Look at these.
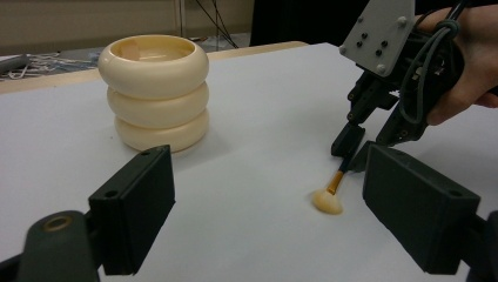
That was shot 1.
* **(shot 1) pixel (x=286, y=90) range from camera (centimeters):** 43
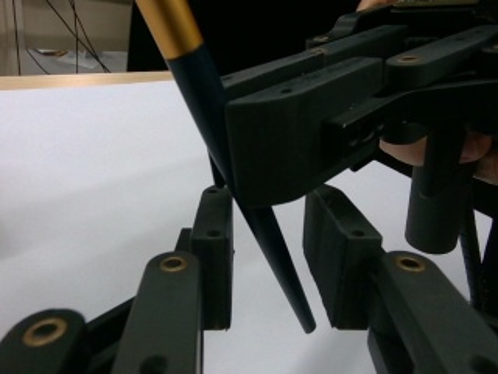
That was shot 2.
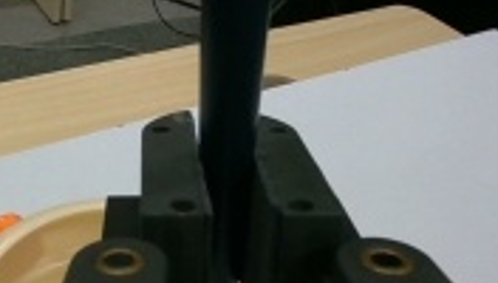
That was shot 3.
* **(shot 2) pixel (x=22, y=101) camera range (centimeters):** 37
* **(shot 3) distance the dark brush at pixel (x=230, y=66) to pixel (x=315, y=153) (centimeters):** 32
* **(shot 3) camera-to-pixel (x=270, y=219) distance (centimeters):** 8
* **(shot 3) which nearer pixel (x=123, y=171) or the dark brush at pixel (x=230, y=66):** dark brush at pixel (x=230, y=66)
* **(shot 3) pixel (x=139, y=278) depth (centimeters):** 7
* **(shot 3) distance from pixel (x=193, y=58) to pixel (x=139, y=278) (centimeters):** 44
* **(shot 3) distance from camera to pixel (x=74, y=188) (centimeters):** 33
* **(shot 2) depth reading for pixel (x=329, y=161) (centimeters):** 6
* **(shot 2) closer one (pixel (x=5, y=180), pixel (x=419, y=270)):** pixel (x=419, y=270)
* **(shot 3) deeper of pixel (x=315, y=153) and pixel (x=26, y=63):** pixel (x=26, y=63)
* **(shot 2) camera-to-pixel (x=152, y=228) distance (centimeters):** 27
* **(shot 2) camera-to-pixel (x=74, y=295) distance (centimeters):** 20
